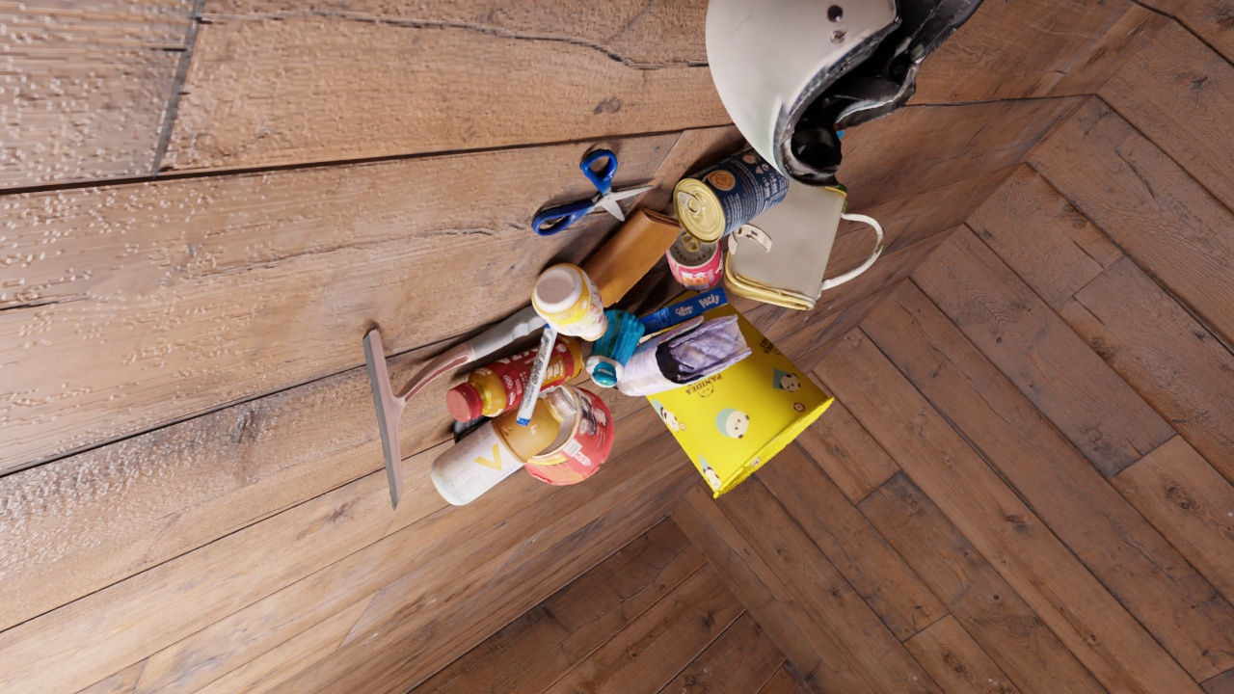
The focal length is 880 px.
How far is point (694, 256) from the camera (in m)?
1.04
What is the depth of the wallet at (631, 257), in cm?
98.5
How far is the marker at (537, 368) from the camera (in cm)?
97.7
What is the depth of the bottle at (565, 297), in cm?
92.0
